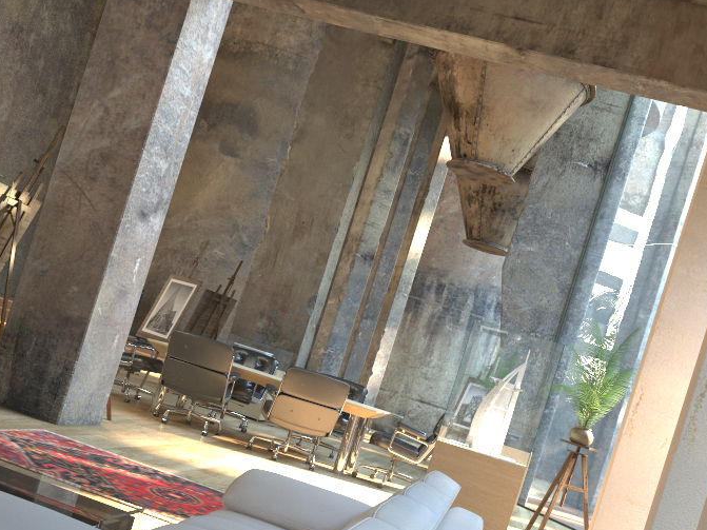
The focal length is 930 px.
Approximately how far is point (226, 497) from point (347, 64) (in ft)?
37.1

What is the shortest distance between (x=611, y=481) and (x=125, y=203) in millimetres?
3777

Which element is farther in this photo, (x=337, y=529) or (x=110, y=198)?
(x=110, y=198)

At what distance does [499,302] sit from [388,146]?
785cm

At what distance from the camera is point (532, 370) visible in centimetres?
5903

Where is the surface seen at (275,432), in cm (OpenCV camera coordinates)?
(-96, 207, 1127)

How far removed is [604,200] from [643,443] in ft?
64.3

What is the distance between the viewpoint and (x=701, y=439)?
3919mm

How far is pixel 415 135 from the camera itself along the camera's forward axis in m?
14.6

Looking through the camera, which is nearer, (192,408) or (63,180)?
(63,180)

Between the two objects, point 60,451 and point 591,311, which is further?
point 591,311

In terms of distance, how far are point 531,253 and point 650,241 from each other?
35.5m

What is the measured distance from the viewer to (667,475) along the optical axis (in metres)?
3.92

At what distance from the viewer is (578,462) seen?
142 ft

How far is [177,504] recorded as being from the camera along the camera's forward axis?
485 cm

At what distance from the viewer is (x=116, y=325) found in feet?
22.6

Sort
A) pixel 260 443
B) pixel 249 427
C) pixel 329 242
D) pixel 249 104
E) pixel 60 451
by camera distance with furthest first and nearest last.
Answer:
pixel 249 104 → pixel 329 242 → pixel 249 427 → pixel 260 443 → pixel 60 451

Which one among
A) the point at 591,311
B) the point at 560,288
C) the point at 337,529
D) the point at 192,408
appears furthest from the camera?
the point at 591,311

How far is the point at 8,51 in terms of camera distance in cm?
1907

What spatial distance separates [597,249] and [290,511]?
21.6 meters

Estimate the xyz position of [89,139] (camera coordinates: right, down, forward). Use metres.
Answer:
(-1.88, -0.89, 6.68)

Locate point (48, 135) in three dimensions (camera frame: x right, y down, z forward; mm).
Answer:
(-6897, -2912, 21218)

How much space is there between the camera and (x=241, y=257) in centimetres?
2068
